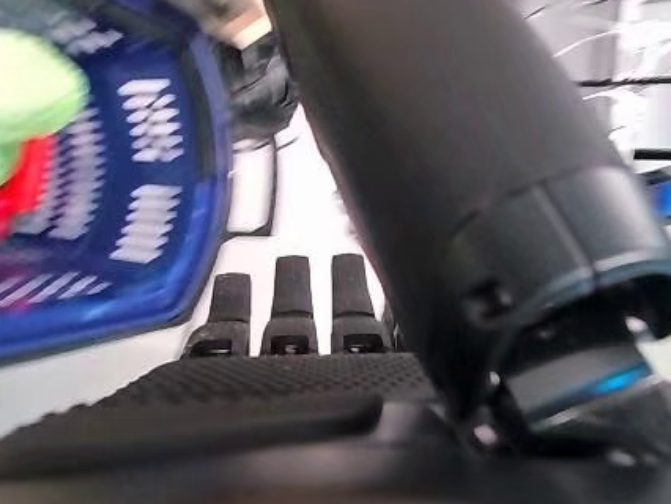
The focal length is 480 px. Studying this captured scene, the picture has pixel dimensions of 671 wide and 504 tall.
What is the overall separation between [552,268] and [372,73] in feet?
0.11

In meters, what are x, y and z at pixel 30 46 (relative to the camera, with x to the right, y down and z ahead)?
(-0.290, -0.196, 0.450)

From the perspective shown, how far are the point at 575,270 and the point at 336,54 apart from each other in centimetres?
4.2

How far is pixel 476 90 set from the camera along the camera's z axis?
0.06 metres

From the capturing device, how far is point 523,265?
0.166ft

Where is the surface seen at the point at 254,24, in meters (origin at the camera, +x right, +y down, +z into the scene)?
(-0.074, -0.211, 0.433)

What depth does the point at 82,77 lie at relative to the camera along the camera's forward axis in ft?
1.68

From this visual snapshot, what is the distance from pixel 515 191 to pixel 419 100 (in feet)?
0.06

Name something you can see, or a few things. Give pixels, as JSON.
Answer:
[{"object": "basket", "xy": [140, 139]}]

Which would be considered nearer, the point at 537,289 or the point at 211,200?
the point at 537,289

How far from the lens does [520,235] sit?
0.05 m

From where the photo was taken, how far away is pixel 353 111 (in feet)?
0.21

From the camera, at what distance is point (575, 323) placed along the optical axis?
59 mm

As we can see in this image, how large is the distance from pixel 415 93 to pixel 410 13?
14 mm

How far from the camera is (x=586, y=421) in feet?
0.19

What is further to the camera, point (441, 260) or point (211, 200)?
point (211, 200)

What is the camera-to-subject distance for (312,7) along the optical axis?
0.07 m
